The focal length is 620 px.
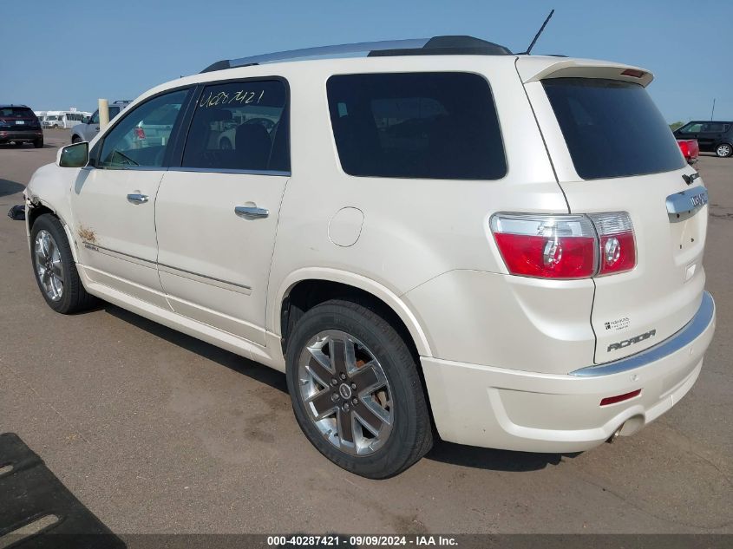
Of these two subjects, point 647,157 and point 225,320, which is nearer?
point 647,157

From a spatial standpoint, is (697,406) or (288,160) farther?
(697,406)

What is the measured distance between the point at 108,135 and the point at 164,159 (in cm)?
78

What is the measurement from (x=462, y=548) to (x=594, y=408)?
0.78 m

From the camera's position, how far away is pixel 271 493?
286cm

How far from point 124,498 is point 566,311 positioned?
2.08m

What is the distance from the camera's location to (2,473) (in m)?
2.95

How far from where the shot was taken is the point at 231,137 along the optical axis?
3596 millimetres

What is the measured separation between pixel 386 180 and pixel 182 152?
1.67 meters

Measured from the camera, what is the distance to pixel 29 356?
4.32m

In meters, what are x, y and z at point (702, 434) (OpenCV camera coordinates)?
(1.84, 0.87, 3.42)

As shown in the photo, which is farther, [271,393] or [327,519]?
[271,393]

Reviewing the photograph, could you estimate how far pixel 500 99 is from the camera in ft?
8.20

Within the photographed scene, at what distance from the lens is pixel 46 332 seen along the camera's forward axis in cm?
480

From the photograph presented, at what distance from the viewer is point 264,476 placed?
300 cm

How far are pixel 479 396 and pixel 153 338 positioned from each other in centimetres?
302

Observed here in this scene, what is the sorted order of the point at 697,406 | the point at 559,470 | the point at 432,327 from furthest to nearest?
the point at 697,406
the point at 559,470
the point at 432,327

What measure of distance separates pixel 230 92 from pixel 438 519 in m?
2.57

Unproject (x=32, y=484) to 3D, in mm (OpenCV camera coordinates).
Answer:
(-1541, 969, 2881)

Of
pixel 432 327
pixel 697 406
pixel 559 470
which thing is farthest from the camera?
pixel 697 406

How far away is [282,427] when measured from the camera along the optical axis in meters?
3.46

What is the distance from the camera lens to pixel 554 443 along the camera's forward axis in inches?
97.3

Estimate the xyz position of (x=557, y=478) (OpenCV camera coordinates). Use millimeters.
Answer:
(922, 985, 3018)
